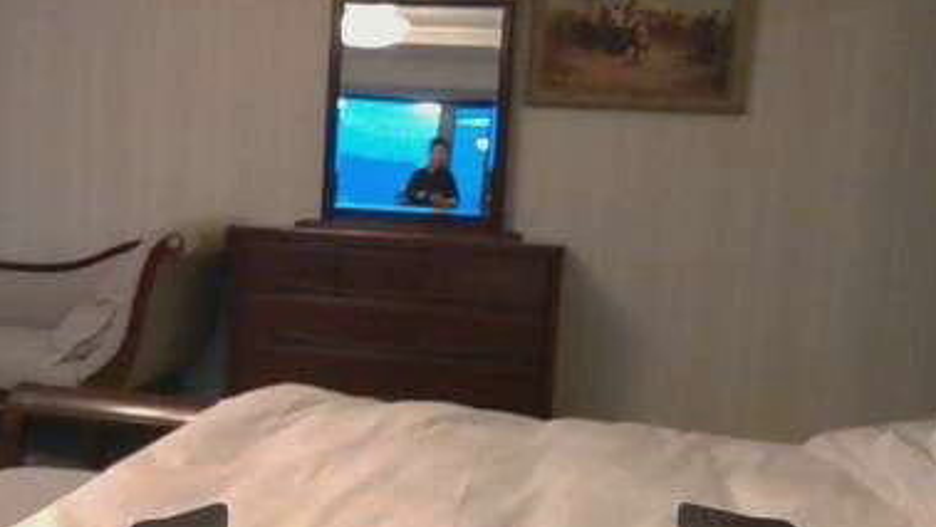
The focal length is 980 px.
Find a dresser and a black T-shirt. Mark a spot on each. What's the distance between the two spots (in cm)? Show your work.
Dresser: pixel (385, 312), depth ≈ 327.0 cm
Black T-shirt: pixel (429, 181), depth ≈ 366.0 cm
Offset in the image plane ≈ 51.1 cm
Depth offset = 366.0 − 327.0 = 39.0 cm
Total distance = √(offset in the image plane² + depth offset²) = √(51.1² + 39.0²) = 64.3 cm
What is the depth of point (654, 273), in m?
3.598
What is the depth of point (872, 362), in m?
3.508
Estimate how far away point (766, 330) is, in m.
3.556
